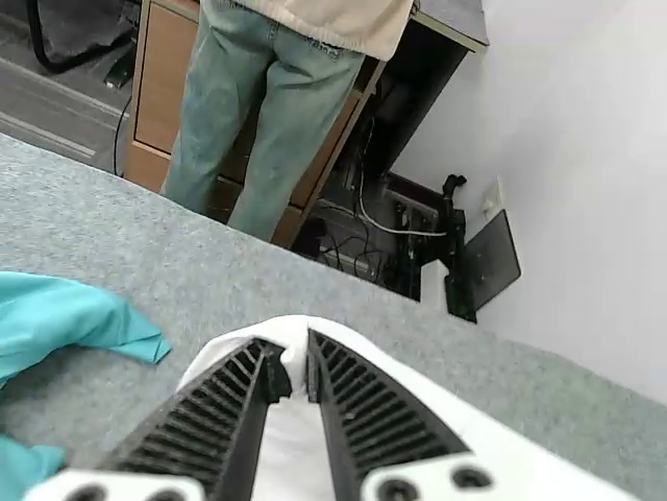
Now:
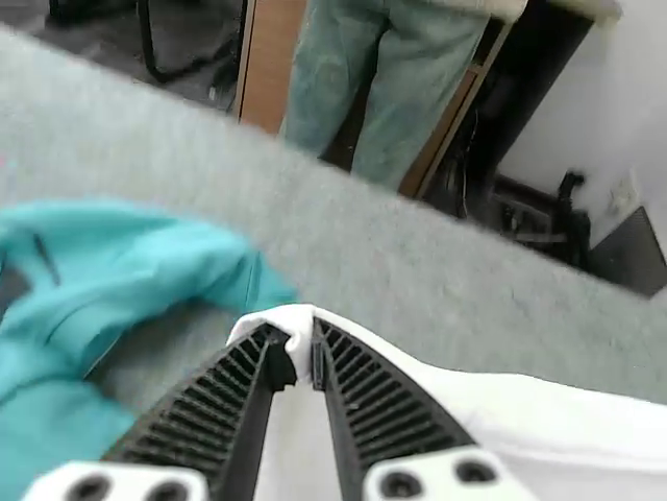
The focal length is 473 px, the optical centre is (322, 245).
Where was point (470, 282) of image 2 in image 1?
[311, 311]
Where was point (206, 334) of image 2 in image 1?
[82, 372]
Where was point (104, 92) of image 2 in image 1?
out of view
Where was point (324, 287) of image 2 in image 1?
[186, 324]
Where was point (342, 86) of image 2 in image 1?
[233, 108]
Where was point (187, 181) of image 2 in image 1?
[68, 233]
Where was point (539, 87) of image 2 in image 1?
[423, 99]
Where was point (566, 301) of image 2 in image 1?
[386, 321]
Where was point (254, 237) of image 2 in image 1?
[128, 283]
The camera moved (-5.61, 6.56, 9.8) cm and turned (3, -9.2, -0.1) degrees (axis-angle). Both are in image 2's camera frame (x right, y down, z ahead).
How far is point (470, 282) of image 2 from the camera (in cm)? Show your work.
Match in image 1: (311, 311)
Lens distortion: small
Without the rotation = (311, 311) rotated by (-3, 9.2, 0.1) degrees = (387, 337)
Shift in x = 387 - 470 = -83 px
Pixels from centre = 387 - 322 = 65 px
Depth = (focal length × move right - pixels from centre × move ahead) / shift = (473 × (-5.61) - 65 × 9.8) / (-83) = (-2653.53 - 637) / (-83) = -3290.53 / (-83) = 39.6 cm
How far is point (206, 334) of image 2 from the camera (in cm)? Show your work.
Match in image 1: (82, 372)
Lens distortion: small
Without the rotation = (82, 372) rotated by (-3, 9.2, 0.1) degrees = (168, 389)
Shift in y = 389 - 334 = 55 px
Pixels from centre = 389 - 245 = 144 px
Depth = (focal length × move down - pixels from centre × move ahead) / shift = (473 × 6.56 - 144 × 9.8) / 55 = (3102.88 - 1411.2) / 55 = 1691.68 / 55 = 30.8 cm
